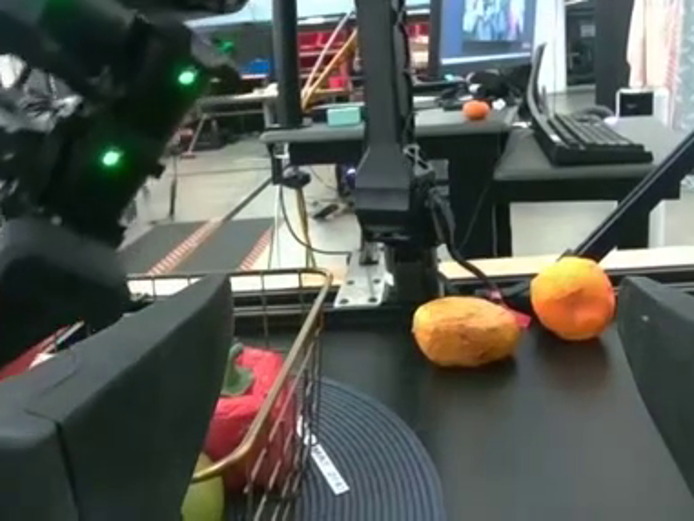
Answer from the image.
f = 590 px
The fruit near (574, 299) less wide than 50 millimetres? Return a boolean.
False

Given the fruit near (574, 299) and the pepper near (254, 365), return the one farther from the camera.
fruit

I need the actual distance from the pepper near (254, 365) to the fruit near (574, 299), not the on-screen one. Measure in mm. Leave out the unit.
284

